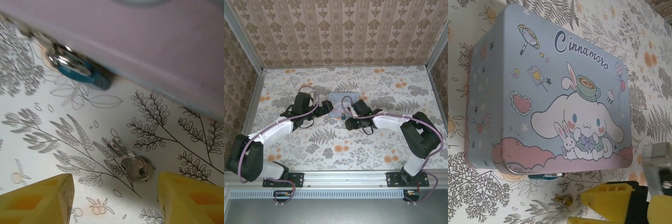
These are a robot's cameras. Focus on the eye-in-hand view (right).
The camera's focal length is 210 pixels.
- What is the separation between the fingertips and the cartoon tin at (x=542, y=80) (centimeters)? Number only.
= 10.3
